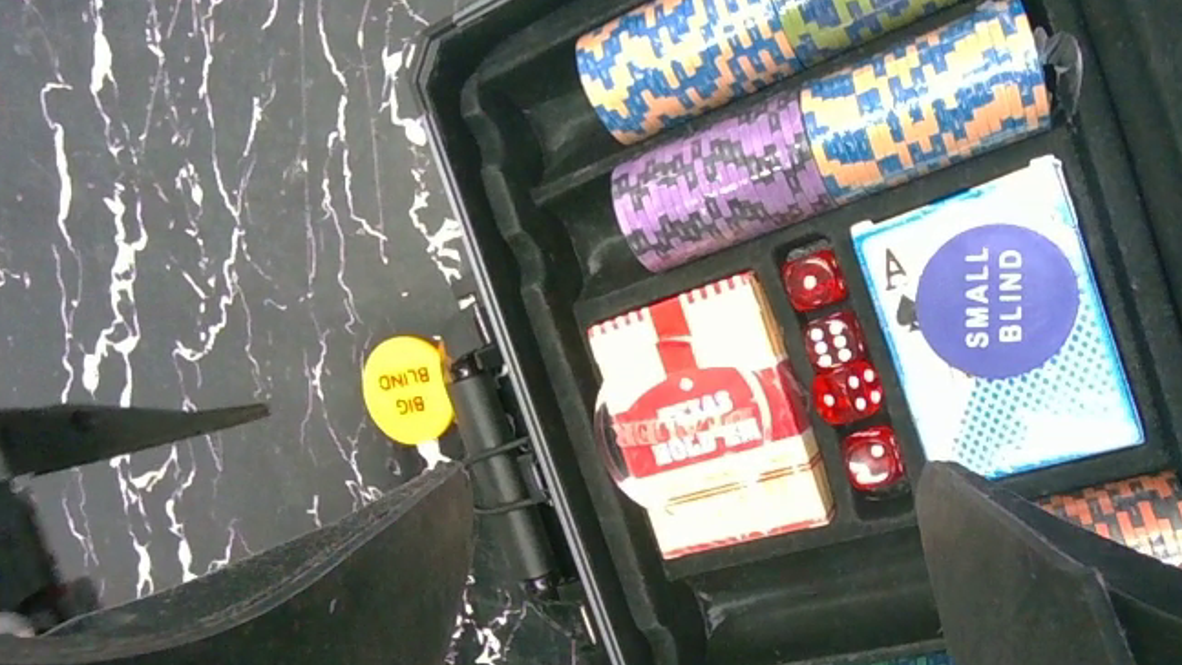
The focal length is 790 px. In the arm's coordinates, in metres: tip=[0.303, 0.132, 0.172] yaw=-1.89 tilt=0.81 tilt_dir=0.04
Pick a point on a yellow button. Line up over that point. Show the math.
Yellow button: at (408, 404)
Spot straight below the gripper: (814, 373)
Gap right in the picture ≈ -0.189 m
Gap up in the picture ≈ -0.024 m
Picture right, in the arm's axes = (cos(yaw), sin(yaw)) = (cos(-1.89), sin(-1.89)) = (-0.314, -0.949)
Picture up, in the arm's axes = (-sin(yaw), cos(yaw)) = (0.949, -0.314)
Move = gap right * picture right + gap up * picture up = -0.189 * (-0.314, -0.949) + (-0.024) * (0.949, -0.314) = (0.037, 0.187) m
Goal = tip + move = (0.303, 0.132) + (0.037, 0.187) = (0.340, 0.319) m
Length of the move = sqrt(0.037^2 + 0.187^2) = 0.191 m
Lined up before moving (within 0.02 m)? 0.191 >= 0.02, so no
